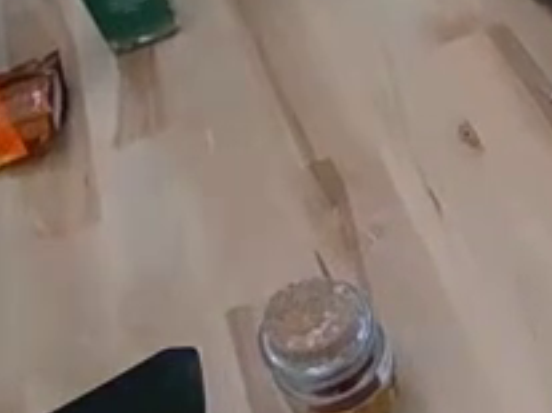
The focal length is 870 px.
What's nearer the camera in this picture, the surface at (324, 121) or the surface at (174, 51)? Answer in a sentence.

Pretty sure it's the surface at (324, 121).

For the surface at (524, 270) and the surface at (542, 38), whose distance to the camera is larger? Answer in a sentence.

It's the surface at (542, 38).

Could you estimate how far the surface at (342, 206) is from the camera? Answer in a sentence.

I'd say 0.387m.

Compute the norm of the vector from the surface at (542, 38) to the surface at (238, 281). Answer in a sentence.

They're about 0.194m apart.

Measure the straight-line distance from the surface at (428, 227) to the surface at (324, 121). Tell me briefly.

Best guess: 0.092m.

